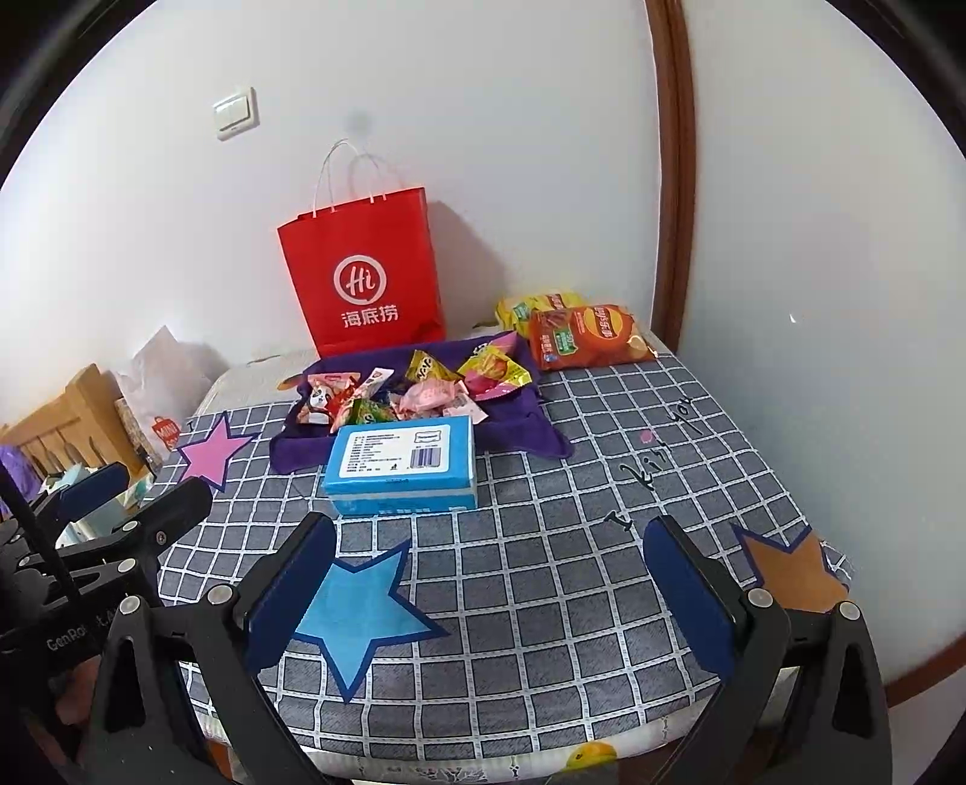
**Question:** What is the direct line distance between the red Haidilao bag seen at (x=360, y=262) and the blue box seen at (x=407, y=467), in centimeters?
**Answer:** ~33.8 cm.

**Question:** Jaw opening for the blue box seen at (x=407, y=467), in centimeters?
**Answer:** ~9.9 cm.

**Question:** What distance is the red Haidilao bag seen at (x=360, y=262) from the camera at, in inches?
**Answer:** ~19.9 in.

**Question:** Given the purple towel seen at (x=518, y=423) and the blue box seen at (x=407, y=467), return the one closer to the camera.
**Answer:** The blue box.

